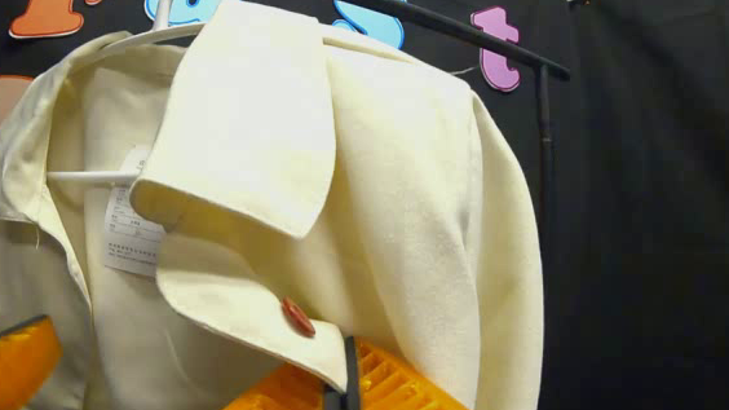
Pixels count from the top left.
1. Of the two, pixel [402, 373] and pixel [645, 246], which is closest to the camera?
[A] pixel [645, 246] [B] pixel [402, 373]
[B] pixel [402, 373]
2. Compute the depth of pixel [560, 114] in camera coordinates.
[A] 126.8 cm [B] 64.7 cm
[A] 126.8 cm
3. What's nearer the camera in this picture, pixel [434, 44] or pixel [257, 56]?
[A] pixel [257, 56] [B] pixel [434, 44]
[A] pixel [257, 56]
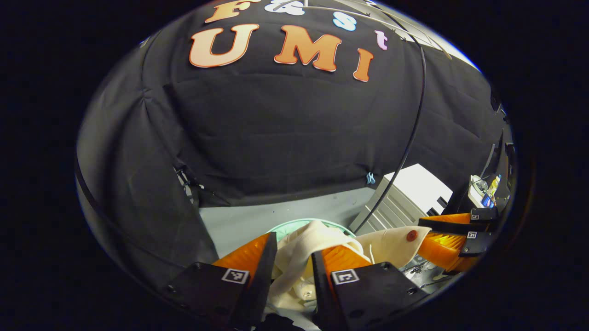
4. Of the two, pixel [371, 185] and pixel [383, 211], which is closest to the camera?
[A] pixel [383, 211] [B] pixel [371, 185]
[A] pixel [383, 211]
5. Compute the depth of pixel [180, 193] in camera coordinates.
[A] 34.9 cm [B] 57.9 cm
[B] 57.9 cm
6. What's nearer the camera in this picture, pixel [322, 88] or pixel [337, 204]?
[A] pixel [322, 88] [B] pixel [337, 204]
[A] pixel [322, 88]
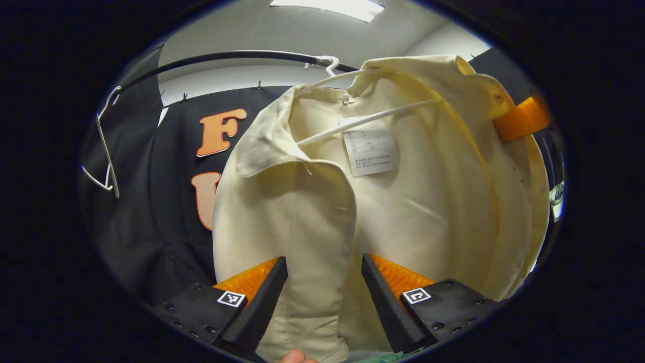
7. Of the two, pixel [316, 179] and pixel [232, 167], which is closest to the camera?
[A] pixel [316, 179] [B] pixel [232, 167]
[A] pixel [316, 179]
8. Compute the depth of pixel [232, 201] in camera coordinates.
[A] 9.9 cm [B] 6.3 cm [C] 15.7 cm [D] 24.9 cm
[C] 15.7 cm
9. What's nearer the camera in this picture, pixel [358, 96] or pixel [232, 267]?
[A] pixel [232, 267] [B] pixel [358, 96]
[A] pixel [232, 267]
